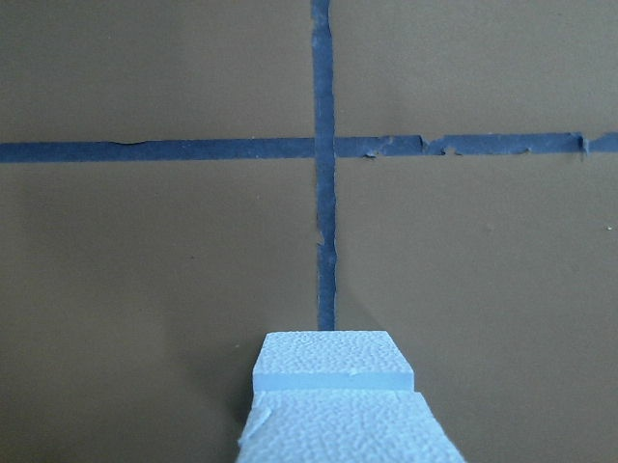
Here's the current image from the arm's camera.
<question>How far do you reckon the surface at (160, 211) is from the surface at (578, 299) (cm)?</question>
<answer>21.1 cm</answer>
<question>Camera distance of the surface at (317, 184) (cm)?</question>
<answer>22.0 cm</answer>
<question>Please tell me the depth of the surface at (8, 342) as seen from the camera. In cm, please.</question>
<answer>22.4 cm</answer>
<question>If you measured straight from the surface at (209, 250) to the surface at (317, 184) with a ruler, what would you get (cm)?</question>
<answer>6.2 cm</answer>
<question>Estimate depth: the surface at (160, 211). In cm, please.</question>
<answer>22.1 cm</answer>
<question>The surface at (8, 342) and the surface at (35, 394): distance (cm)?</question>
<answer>2.9 cm</answer>
